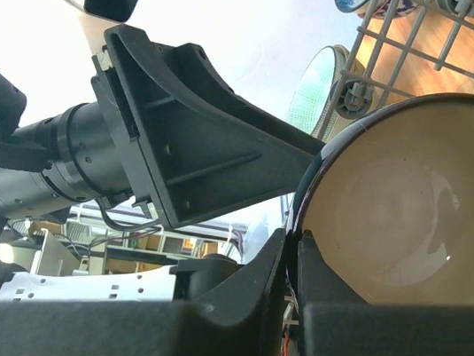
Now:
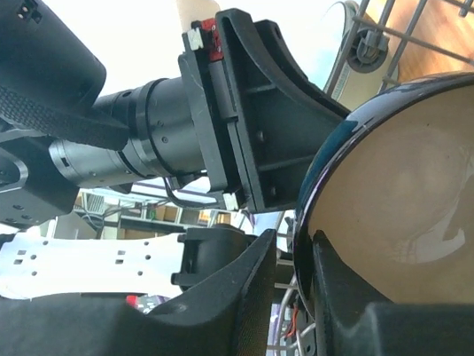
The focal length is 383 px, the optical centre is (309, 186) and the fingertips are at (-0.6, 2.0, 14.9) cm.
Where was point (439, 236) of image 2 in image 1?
[418, 261]
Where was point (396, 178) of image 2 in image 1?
[373, 207]
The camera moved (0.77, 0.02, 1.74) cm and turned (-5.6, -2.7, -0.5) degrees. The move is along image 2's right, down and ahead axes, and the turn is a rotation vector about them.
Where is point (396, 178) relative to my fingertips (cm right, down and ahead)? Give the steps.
Same point in image 1: (373, 207)
Lens distortion: small
Corrected for the turn = (373, 207) rotated by (5.6, 2.7, 0.5) degrees = (392, 170)
Shift in y = 170 − 178 = -8 px, too small to triangulate
Depth ≈ 15.2 cm
Right of the camera = (x − centre x) × depth / focal length = (396 − 309) × 15.2 / 383 = 3.5 cm
Down from the camera = (y − centre y) × depth / focal length = (178 − 186) × 15.2 / 383 = -0.3 cm
From the fingertips = (right, down, depth) − fingertips = (3.5, -0.3, 15.2) − (-0.6, 2.0, 14.9) = (4.1, -2.3, 0.3) cm
Is that point where the fingertips would close? no
